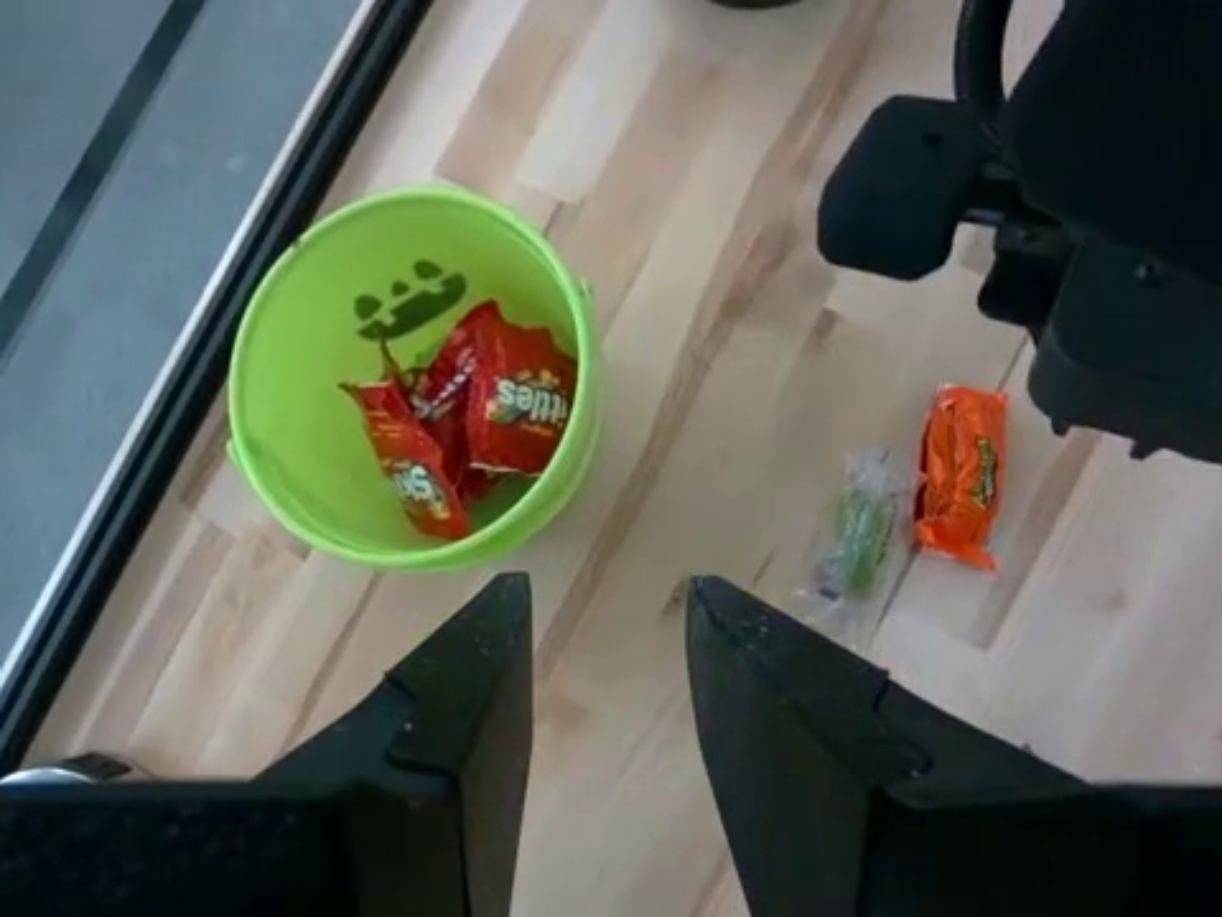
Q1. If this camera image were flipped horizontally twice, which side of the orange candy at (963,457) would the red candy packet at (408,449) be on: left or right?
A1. Left

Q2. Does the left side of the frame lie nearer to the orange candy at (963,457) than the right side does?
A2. No

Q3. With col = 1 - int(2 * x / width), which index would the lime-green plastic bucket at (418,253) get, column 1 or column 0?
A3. Column 1

